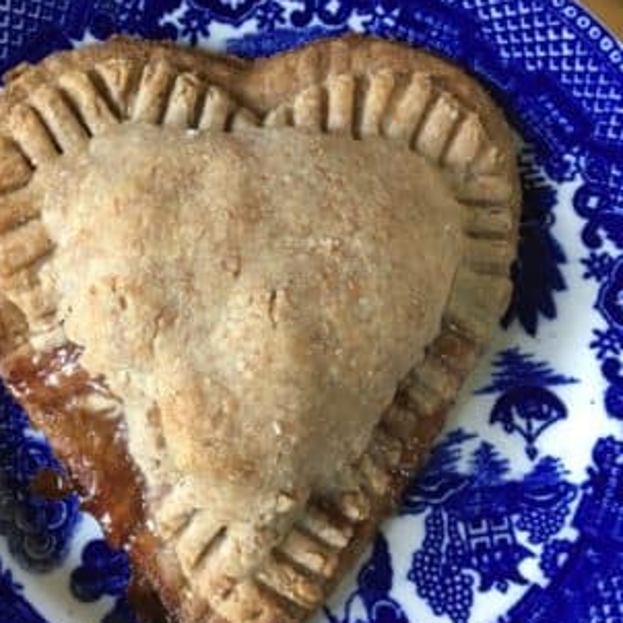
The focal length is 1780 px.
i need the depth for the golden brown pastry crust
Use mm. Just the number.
324
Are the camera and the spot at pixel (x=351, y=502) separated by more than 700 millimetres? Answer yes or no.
no
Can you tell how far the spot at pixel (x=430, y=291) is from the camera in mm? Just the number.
334
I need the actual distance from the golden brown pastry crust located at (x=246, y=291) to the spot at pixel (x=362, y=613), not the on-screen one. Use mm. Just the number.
72
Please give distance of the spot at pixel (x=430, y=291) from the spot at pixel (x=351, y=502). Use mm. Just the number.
43
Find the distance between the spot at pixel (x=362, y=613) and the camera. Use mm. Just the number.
350
